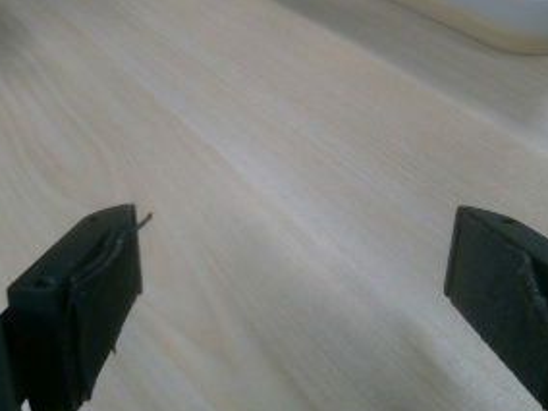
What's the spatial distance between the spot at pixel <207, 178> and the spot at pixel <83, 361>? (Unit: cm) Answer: 10.6 centimeters
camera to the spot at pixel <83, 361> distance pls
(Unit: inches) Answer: 2.6 inches
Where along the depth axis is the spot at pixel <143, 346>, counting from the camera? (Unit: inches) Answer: 5.4 inches
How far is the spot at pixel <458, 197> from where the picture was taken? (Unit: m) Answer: 0.148 meters
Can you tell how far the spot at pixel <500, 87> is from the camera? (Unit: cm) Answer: 17.1 centimeters
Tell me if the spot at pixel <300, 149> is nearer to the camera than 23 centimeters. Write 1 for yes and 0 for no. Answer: 1
